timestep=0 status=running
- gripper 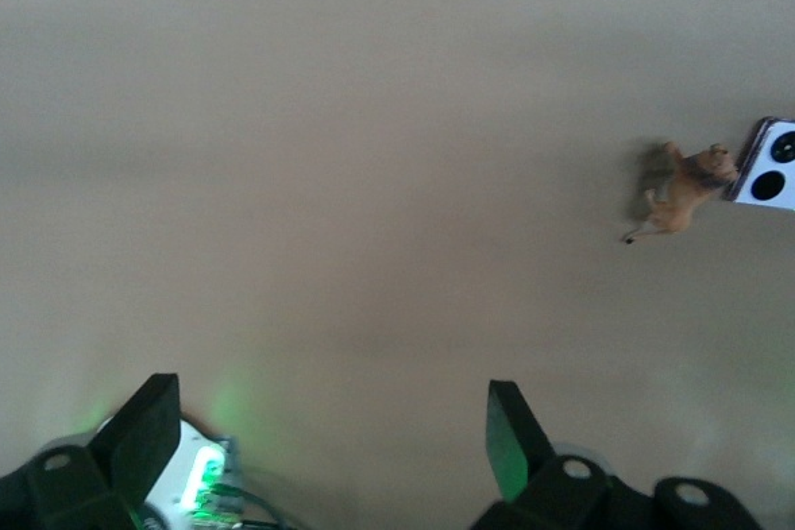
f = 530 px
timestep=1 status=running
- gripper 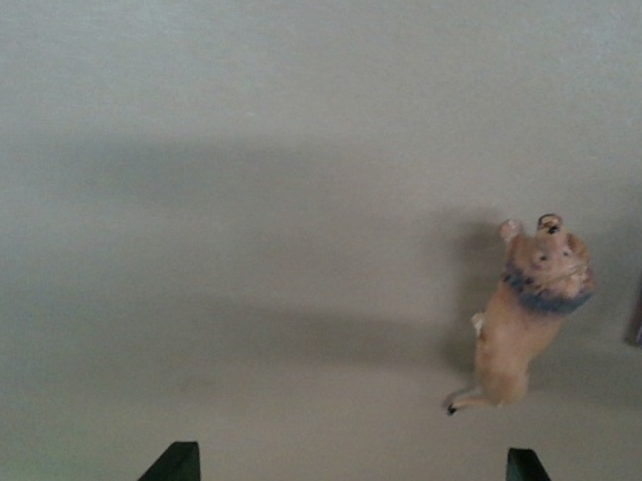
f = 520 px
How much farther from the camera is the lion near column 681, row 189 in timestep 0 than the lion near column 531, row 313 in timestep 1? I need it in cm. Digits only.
27
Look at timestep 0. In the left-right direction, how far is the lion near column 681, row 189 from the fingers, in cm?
29 right
